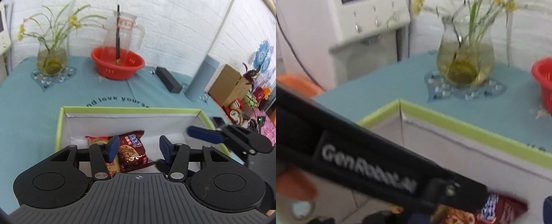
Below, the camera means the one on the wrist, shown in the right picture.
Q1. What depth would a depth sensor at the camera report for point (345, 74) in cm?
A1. 70.4 cm

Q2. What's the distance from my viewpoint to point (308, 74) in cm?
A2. 78.1 cm

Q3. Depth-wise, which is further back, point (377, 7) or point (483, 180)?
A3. point (377, 7)

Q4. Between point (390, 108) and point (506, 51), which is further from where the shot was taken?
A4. point (506, 51)

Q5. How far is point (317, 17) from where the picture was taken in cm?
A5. 62.2 cm

